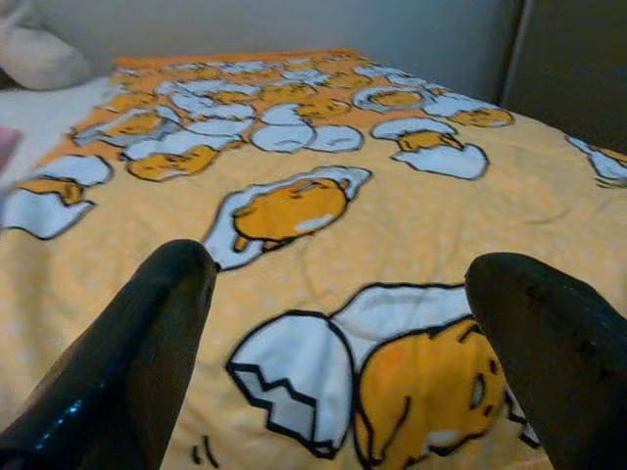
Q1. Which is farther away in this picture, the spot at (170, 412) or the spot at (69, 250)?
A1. The spot at (69, 250).

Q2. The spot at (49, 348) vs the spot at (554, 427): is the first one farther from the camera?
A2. Yes.

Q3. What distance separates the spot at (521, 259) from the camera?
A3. About 0.089 meters.

